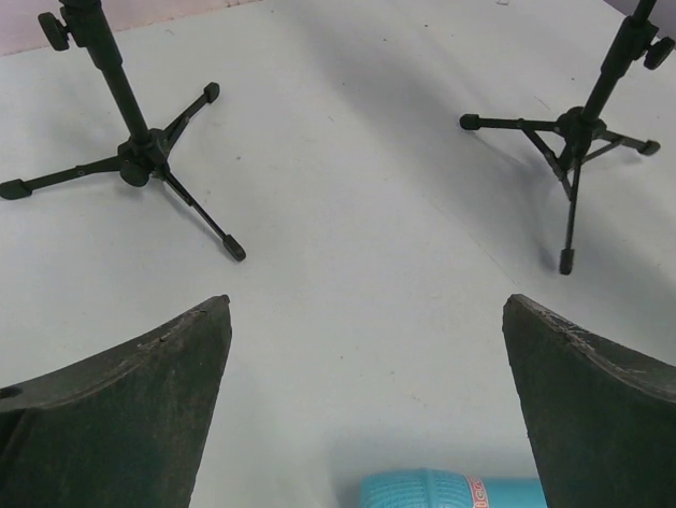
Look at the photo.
### How far must I push the gripper forward so the fingertips line up with the small tripod stand @ (x=578, y=126) (meters)? Just the number.
0.254

### My fingers vs the small tripod stand @ (x=578, y=126): how far apart, left to right (meters)? Just the number. Count right as positive.
0.179

